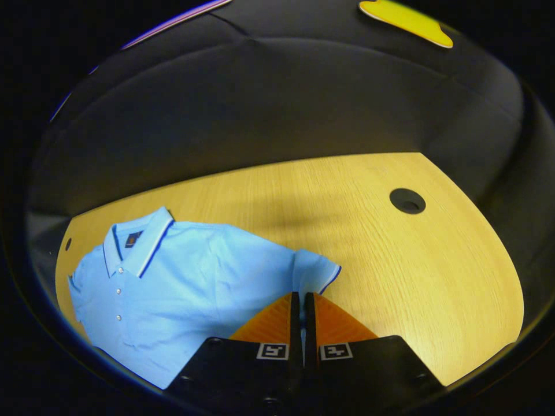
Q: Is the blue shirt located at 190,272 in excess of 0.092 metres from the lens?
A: Yes.
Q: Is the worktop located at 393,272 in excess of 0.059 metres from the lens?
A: Yes.
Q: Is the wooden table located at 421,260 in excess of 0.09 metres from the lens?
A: Yes.
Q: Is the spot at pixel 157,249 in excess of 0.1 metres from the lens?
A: Yes.
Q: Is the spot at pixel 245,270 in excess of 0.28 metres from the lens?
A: No.
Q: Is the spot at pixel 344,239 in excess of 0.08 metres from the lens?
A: Yes.
